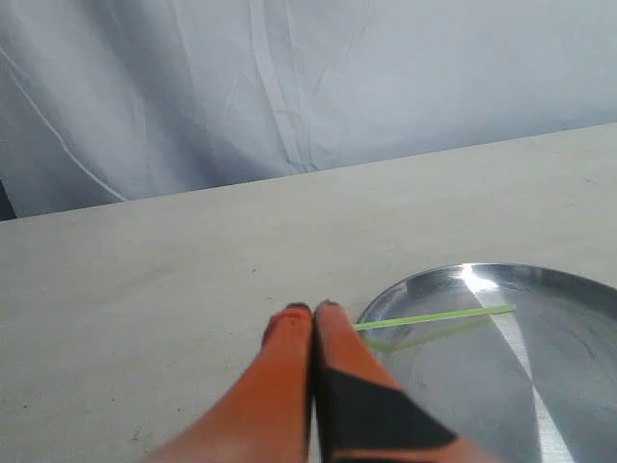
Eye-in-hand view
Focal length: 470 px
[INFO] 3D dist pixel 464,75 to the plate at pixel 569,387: 53.3cm
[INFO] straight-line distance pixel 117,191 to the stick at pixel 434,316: 53.2cm
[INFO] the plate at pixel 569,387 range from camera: 33.1cm
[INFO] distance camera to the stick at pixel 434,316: 39.7cm
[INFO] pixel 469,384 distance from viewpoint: 33.7cm
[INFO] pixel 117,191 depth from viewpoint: 73.2cm
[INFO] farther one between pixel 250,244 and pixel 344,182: Pixel 344,182
